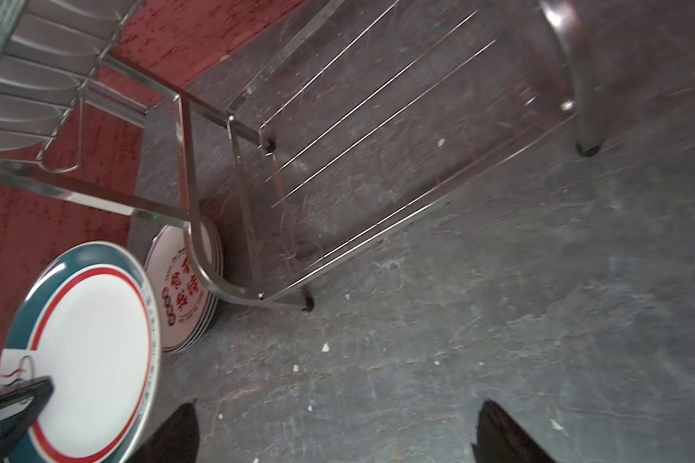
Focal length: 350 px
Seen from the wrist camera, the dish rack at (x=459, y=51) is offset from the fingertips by 132 mm right.
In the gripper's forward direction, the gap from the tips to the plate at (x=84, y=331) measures 190 mm.
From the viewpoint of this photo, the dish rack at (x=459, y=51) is 375 mm away.
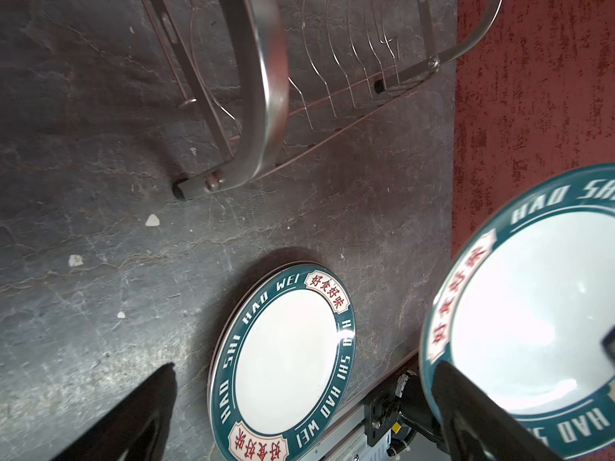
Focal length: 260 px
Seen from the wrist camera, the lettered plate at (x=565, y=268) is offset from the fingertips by 162 mm right.
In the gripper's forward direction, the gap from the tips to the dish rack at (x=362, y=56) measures 347 mm.
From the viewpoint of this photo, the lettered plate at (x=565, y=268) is 161 mm away.
